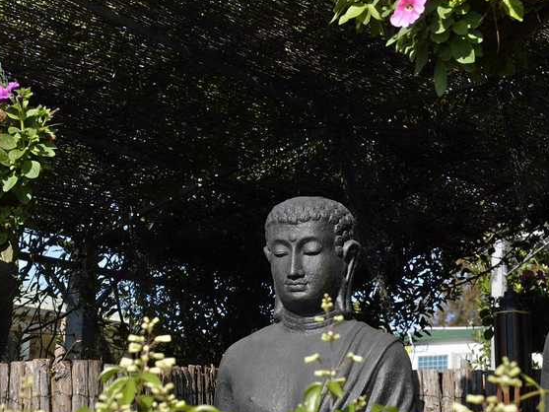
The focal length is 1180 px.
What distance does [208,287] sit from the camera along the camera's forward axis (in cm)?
754

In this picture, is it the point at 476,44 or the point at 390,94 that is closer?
the point at 476,44

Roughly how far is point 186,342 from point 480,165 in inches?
81.9

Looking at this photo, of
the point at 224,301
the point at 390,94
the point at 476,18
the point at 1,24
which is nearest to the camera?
the point at 476,18

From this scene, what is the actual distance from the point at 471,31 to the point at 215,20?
244 cm

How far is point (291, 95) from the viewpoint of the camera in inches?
230

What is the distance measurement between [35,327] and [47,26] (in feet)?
7.06

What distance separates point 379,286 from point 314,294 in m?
3.62

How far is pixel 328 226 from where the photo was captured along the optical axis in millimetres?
3035

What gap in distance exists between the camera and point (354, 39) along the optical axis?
17.5 ft

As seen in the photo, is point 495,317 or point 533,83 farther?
point 495,317

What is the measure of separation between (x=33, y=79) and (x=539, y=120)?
8.47 feet

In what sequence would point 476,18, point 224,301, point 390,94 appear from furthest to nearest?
point 224,301 → point 390,94 → point 476,18

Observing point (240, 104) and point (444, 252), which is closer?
point (240, 104)

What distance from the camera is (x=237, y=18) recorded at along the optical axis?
5.14 meters

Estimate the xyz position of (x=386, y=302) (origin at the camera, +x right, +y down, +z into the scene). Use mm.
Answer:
(630, 541, 6674)

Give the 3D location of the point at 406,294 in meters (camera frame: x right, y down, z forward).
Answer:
(0.87, 0.58, 7.81)

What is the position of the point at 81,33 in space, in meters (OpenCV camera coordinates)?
(-0.85, -0.76, 5.14)

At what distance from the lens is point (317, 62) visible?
561 cm

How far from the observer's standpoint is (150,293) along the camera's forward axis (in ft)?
23.4

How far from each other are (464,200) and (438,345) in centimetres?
1633

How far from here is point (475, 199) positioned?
735cm

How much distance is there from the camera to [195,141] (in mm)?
6319
